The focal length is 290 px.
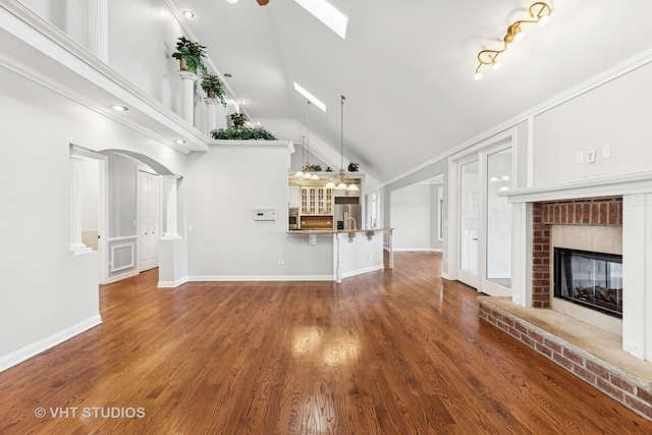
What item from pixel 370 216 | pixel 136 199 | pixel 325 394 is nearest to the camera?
pixel 325 394

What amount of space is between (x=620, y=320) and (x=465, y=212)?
3.09m

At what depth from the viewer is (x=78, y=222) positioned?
130 inches

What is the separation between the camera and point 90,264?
342 cm

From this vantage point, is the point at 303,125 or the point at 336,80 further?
the point at 303,125

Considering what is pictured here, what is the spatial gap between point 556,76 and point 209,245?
5.80 meters

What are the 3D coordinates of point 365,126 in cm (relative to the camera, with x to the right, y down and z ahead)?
(91, -211, 684)

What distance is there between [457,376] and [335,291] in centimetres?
281

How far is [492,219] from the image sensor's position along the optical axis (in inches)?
185

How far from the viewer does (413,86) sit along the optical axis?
432 cm

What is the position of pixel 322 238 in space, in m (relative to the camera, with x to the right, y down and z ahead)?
(-0.07, 0.43, 5.90)

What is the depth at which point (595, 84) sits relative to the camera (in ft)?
8.74

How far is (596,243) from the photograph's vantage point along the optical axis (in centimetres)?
283

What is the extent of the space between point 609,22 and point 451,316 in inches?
124

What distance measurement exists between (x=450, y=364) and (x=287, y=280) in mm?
3817

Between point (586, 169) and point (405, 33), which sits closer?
point (586, 169)

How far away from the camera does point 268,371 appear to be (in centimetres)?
239

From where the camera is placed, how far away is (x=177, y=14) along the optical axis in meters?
5.35

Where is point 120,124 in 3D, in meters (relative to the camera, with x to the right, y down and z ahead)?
(-2.68, -1.21, 3.84)

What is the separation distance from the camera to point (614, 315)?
8.62ft

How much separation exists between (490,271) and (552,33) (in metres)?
3.28

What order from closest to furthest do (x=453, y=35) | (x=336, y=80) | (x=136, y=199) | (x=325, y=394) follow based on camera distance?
1. (x=325, y=394)
2. (x=453, y=35)
3. (x=336, y=80)
4. (x=136, y=199)
